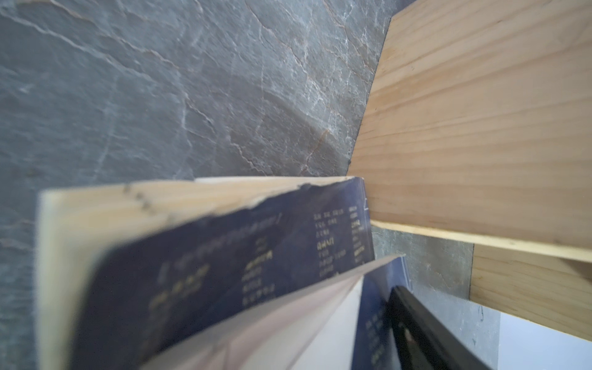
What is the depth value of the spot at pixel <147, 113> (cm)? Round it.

8

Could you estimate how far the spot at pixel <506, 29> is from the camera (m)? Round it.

0.12

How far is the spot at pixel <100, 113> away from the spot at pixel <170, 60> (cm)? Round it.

3

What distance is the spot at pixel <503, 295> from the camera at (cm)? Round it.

33

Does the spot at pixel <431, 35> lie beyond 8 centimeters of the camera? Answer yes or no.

Yes.

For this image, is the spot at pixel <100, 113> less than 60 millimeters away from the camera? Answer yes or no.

No.

